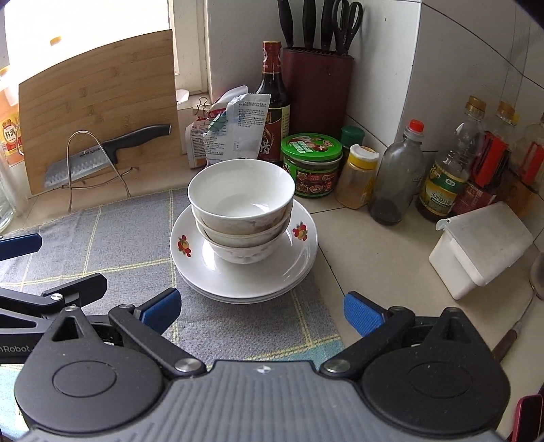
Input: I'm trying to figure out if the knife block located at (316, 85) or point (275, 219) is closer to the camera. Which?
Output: point (275, 219)
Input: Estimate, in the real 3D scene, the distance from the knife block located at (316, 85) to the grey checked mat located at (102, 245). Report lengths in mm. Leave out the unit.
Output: 444
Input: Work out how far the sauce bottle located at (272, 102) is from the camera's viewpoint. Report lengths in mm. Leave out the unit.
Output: 383
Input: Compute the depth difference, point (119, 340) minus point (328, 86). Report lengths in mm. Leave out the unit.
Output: -302
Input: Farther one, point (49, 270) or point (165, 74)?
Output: point (165, 74)
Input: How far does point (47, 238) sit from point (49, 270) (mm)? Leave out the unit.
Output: 93
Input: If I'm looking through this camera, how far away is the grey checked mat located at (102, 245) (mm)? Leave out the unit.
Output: 338
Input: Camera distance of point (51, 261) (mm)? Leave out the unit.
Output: 308
